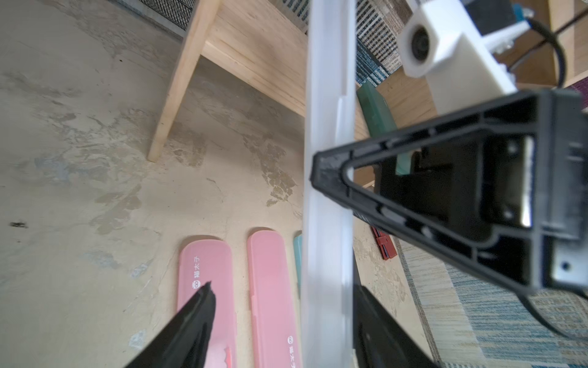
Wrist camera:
<question>Length of the straight line joining point (41, 277) and point (219, 54)? [millimetres] No need to be exact.</question>
<answer>roughly 276 mm</answer>
<question>What's the length of the vector from point (374, 72) to point (101, 139)? [millimetres] No need to be exact.</question>
<answer>702 mm or so.</answer>
<question>how much farther is point (374, 72) compared to point (80, 128)
[millimetres] No need to be exact.</question>
<answer>The gap is 364 mm.</answer>
<question>Please tell me the depth of point (85, 252) as seen from the camera. [millimetres] No need to be exact.</question>
<answer>Maybe 235 mm.</answer>
